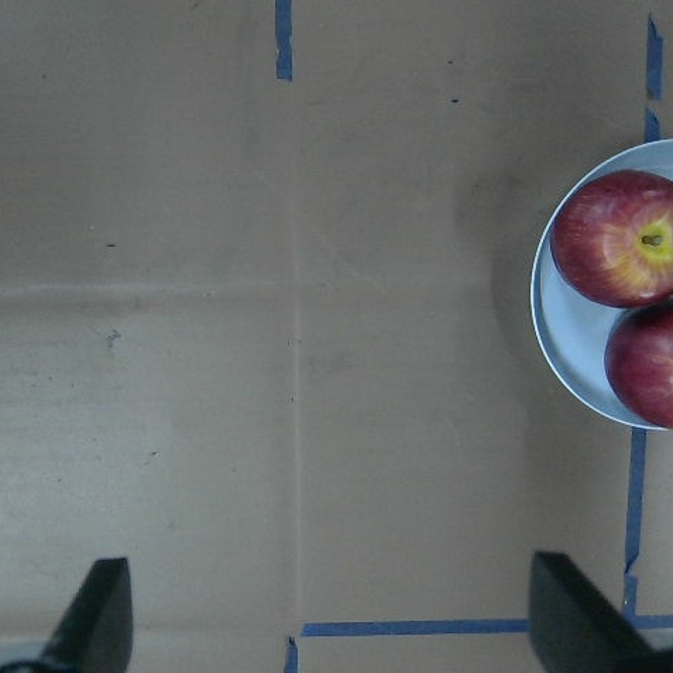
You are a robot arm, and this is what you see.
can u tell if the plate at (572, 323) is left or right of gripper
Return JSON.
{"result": "right"}
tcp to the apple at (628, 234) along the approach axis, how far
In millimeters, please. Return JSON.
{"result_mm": 207}
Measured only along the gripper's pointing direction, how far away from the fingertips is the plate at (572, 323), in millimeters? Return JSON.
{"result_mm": 268}
